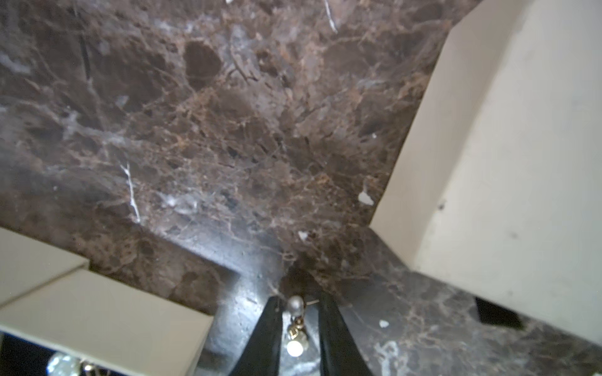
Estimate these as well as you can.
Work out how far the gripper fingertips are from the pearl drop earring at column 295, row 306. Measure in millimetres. approx. 3 mm
